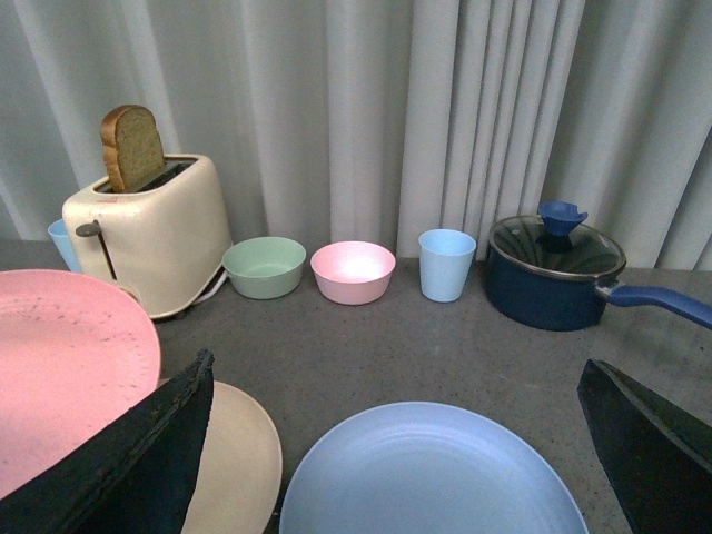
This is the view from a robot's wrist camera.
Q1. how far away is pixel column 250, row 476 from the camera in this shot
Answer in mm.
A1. approximately 371 millimetres

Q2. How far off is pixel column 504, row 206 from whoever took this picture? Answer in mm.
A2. approximately 674 millimetres

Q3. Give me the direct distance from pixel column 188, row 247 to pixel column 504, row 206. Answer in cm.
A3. approximately 45.9 centimetres

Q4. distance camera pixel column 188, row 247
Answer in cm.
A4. approximately 57.0 centimetres

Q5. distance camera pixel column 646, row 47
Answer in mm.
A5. approximately 545 millimetres

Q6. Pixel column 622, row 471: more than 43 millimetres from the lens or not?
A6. yep

